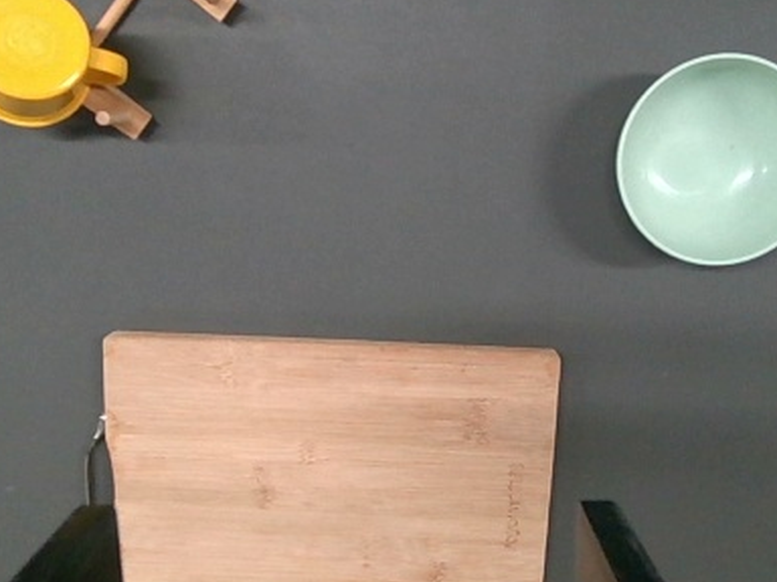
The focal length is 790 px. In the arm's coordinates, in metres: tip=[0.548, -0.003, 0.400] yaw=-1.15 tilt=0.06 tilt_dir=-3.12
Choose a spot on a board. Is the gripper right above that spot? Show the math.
Board: at (320, 490)
Spot straight below the gripper: (400, 261)
Offset right in the image ≈ -0.063 m
Offset up in the image ≈ -0.169 m
Image right, in the arm's axes = (cos(yaw), sin(yaw)) = (cos(-1.15), sin(-1.15)) = (0.408, -0.913)
Image up, in the arm's axes = (-sin(yaw), cos(yaw)) = (0.913, 0.408)
Move = offset right × image right + offset up × image up = -0.063 × (0.408, -0.913) + (-0.169) × (0.913, 0.408) = (-0.180, -0.011) m
New position = tip + move = (0.548, -0.003) + (-0.180, -0.011) = (0.368, -0.014) m
Length of the move = √((-0.180)² + (-0.011)²) = 0.180 m
Lined up (within 0.02 m)? 0.180 ≥ 0.02, so no
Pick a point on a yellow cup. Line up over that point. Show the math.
Yellow cup: at (33, 61)
Spot straight below the gripper: (400, 261)
Offset right in the image ≈ -0.201 m
Offset up in the image ≈ 0.136 m
Image right, in the arm's axes = (cos(yaw), sin(yaw)) = (cos(-1.15), sin(-1.15)) = (0.408, -0.913)
Image up, in the arm's axes = (-sin(yaw), cos(yaw)) = (0.913, 0.408)
Move = offset right × image right + offset up × image up = -0.201 × (0.408, -0.913) + 0.136 × (0.913, 0.408) = (0.042, 0.239) m
New position = tip + move = (0.548, -0.003) + (0.042, 0.239) = (0.590, 0.236) m
Length of the move = √(0.042² + 0.239²) = 0.243 m
Lined up before the move (within 0.02 m)? 0.243 ≥ 0.02, so no
